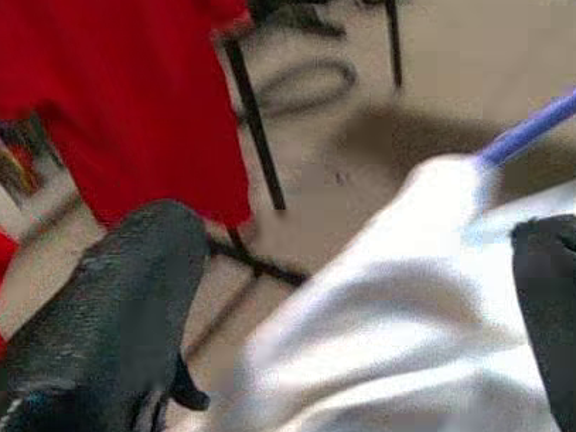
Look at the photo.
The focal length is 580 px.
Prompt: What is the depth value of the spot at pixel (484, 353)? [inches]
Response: Roughly 4.5 inches.

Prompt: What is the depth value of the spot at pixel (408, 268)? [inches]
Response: Roughly 4.3 inches.

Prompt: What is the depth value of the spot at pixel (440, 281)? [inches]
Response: Roughly 4.4 inches.

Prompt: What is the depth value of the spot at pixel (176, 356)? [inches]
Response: Roughly 3.5 inches.

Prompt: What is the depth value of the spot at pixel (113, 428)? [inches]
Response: Roughly 2.6 inches.

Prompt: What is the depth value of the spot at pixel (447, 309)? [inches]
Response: Roughly 4.5 inches.

